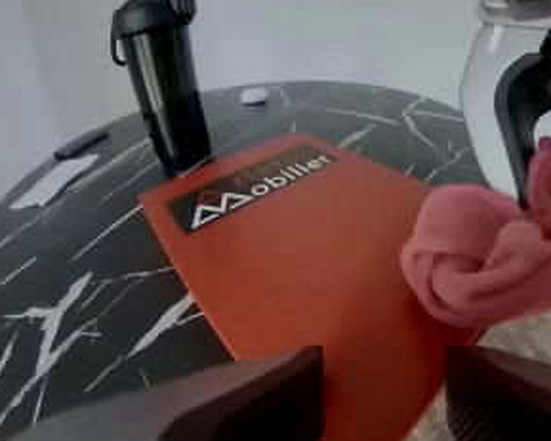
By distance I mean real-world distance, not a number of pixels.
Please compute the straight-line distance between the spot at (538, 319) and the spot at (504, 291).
around 101.6 cm
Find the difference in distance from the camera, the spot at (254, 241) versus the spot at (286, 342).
around 5.8 cm
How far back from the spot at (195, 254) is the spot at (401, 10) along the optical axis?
around 62.1 cm
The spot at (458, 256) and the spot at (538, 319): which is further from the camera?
the spot at (538, 319)
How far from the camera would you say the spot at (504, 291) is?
around 7.3 cm
